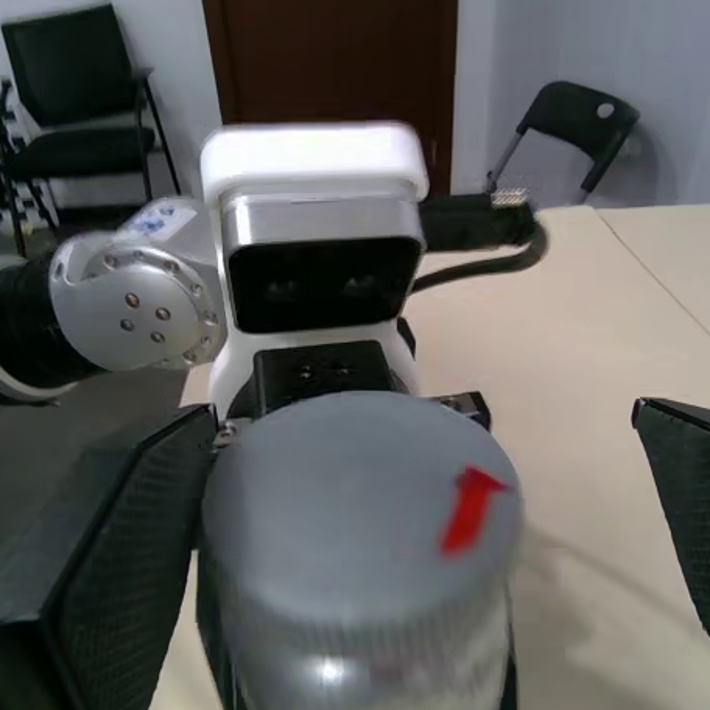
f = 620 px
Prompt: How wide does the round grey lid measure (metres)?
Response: 0.046

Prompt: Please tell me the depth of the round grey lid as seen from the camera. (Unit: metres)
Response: 0.084

